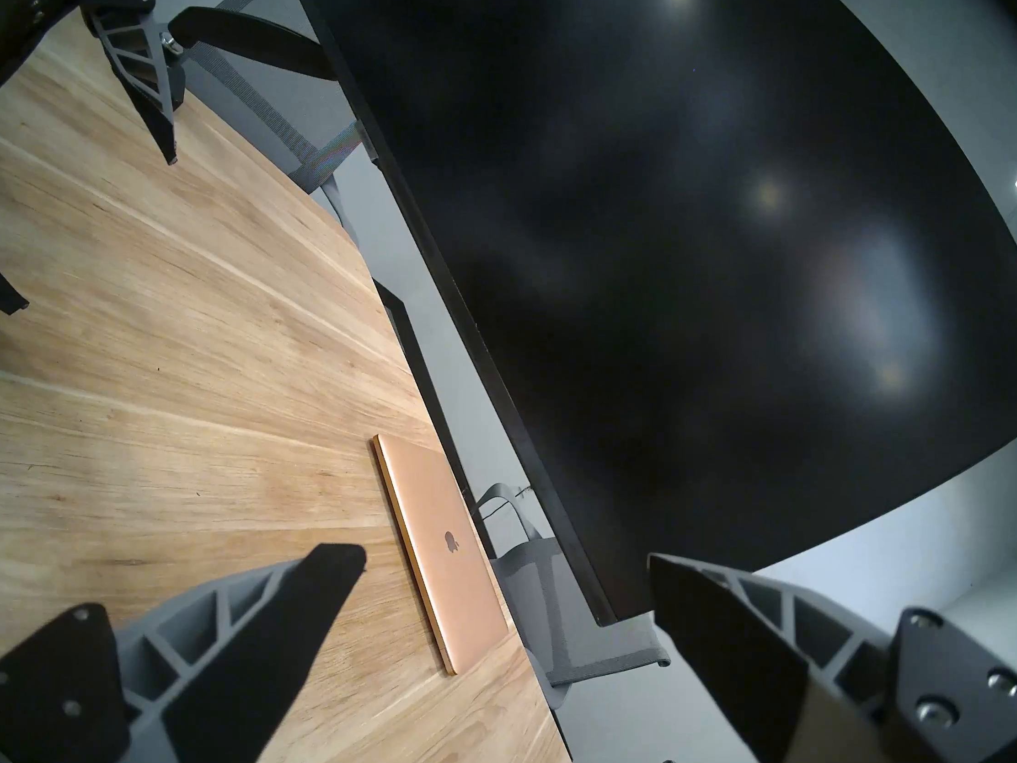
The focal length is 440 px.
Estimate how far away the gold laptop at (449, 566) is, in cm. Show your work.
Actual span ≈ 30.6 cm
Endpoints: (407, 441), (481, 659)
Apparent span = √((481 - 407)² + (659 - 441)²) = 230 px
Distance = focal length · actual span / apparent span = 440 · 30.6 / 230 = 58.5 cm
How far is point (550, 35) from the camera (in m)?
0.28
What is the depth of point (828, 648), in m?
0.06
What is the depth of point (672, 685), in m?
2.00
